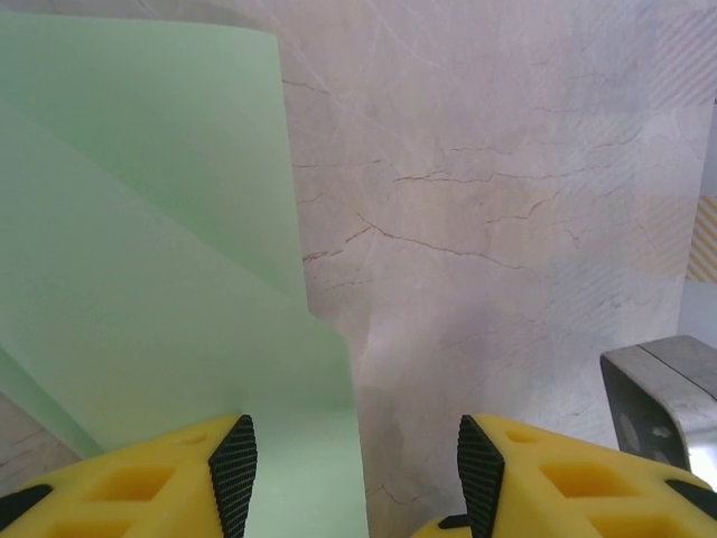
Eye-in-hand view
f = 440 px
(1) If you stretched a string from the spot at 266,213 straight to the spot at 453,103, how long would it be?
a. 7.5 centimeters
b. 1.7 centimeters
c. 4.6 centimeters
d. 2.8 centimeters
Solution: a
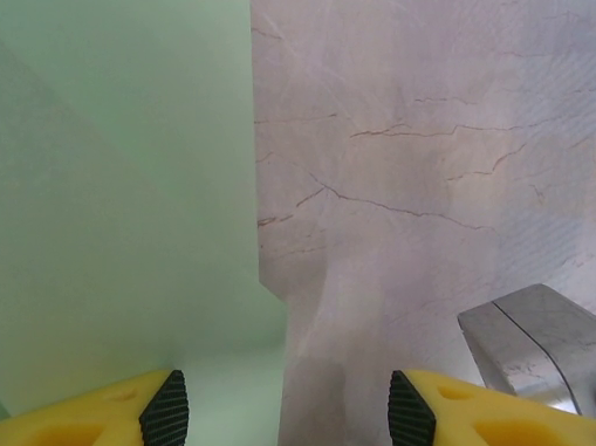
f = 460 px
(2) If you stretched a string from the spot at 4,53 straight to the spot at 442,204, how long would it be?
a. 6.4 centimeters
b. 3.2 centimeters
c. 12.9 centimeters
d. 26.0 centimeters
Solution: c
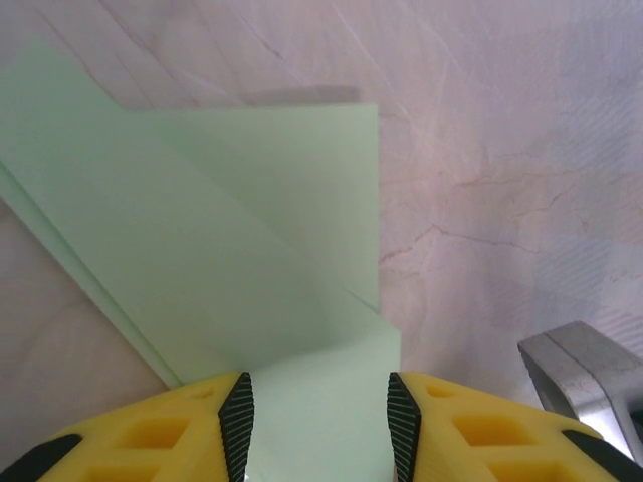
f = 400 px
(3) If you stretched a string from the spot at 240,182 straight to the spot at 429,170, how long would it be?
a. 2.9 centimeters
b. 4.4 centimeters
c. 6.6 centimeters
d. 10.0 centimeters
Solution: c
